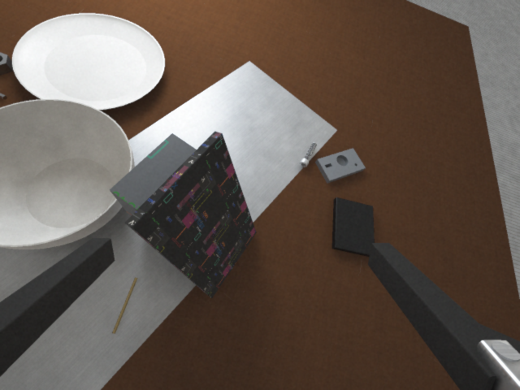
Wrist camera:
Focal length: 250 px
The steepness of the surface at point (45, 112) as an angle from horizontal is 80 degrees.
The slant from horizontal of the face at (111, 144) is 58 degrees.
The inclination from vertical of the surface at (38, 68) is 68 degrees.
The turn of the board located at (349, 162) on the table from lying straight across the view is 24 degrees.
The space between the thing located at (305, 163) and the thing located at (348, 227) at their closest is 63 millimetres.
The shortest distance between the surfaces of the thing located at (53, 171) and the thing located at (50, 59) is 40 millimetres.
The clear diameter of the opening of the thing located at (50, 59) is 189 millimetres.
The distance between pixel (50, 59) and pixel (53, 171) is 187 millimetres.
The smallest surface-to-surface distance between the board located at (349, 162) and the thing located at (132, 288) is 282 millimetres.
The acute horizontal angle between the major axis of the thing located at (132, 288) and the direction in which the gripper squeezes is 79 degrees.
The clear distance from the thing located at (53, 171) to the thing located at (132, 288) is 65 millimetres.
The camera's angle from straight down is 26 degrees.
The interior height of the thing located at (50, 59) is 15 millimetres.
